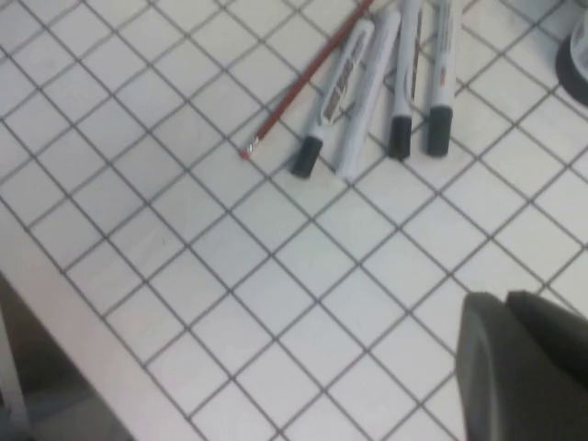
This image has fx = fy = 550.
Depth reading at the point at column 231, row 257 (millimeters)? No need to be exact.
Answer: 403 mm.
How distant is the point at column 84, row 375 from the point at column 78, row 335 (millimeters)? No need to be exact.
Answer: 28 mm.
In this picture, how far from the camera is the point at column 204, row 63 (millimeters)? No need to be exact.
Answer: 454 mm.
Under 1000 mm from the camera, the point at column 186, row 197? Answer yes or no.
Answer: Yes.
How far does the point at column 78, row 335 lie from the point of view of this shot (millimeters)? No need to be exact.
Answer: 398 mm.
